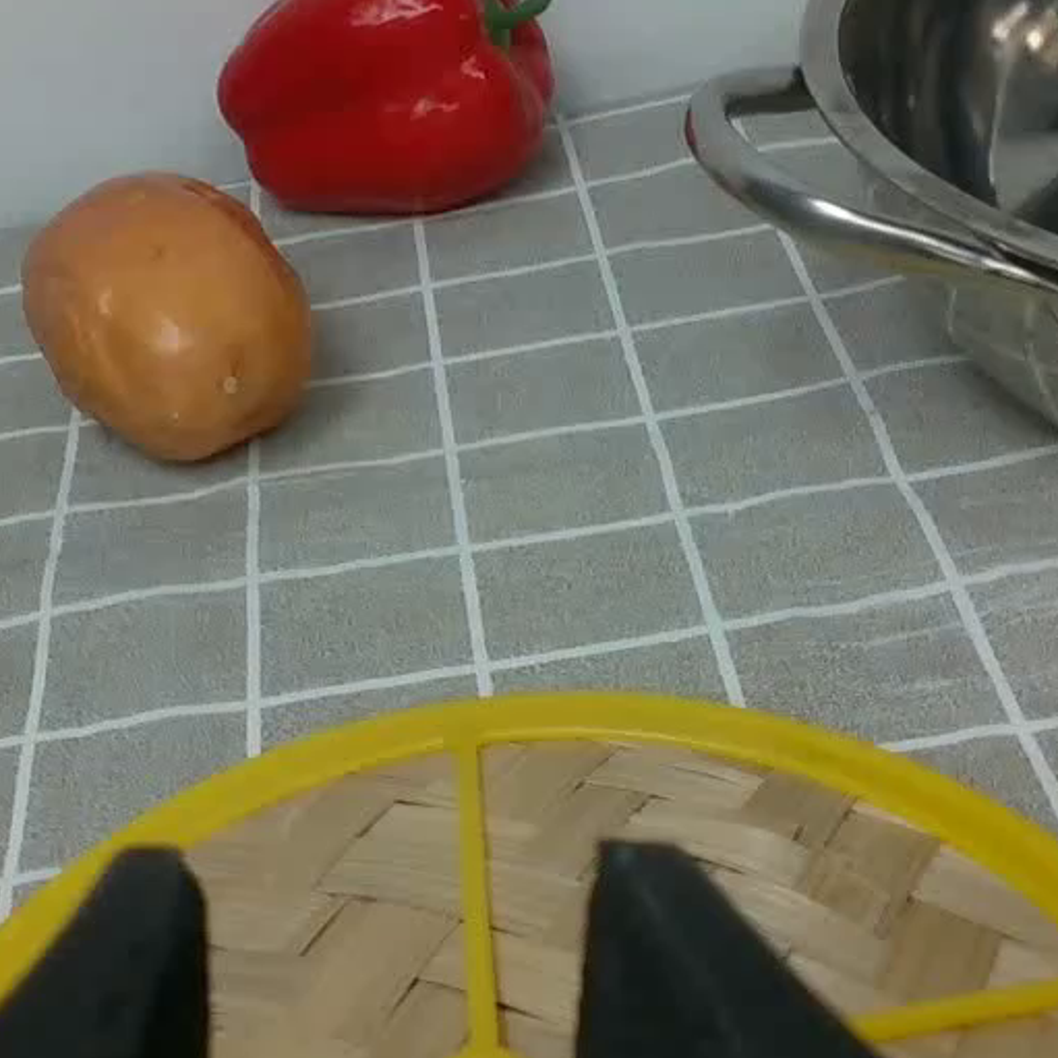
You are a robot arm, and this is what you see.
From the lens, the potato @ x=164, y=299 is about 39.5 centimetres away.
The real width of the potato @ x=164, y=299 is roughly 5.5 centimetres.
